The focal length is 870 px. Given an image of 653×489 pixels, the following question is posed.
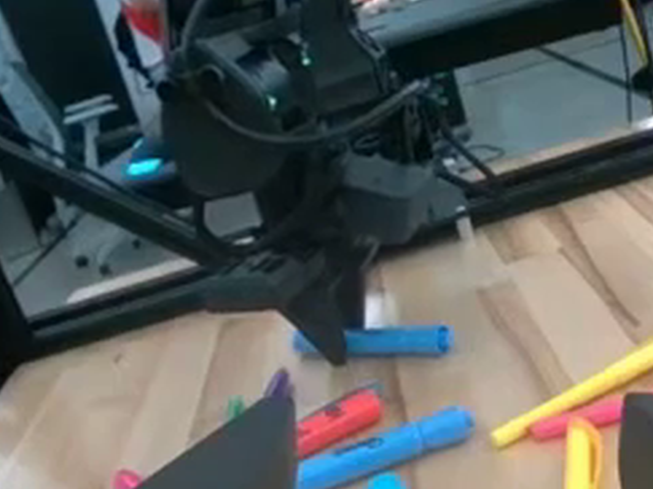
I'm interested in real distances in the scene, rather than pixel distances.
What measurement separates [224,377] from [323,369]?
81 mm

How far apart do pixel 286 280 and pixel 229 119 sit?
0.323 ft

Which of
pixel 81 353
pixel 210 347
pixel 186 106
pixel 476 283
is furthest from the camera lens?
pixel 81 353

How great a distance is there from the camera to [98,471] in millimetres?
547

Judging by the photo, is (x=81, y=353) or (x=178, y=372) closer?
(x=178, y=372)

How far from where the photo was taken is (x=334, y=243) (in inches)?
21.40

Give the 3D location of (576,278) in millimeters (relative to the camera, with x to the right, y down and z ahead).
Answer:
(172, 23, 588)

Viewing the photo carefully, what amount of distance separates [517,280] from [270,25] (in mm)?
259

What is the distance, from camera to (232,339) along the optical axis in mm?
682

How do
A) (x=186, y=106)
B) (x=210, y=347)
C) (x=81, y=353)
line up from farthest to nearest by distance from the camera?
1. (x=81, y=353)
2. (x=210, y=347)
3. (x=186, y=106)

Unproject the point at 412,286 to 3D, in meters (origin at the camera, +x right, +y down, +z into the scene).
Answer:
(0.068, 0.033, 0.672)

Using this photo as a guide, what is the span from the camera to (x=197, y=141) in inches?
17.81

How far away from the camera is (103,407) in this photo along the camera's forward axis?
2.086 ft

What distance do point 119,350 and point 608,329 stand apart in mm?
417

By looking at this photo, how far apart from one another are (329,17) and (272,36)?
0.756ft

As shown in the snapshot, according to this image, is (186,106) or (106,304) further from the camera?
(106,304)

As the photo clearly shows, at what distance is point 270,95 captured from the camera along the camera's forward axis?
44.8 cm

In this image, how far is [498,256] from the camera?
66.9 centimetres

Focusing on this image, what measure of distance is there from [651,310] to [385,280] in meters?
0.236

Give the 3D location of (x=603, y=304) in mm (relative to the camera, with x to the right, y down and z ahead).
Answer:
(174, 38, 536)

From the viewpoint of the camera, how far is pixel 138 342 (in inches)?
29.25

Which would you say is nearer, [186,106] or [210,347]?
[186,106]

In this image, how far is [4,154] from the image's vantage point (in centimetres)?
73.5
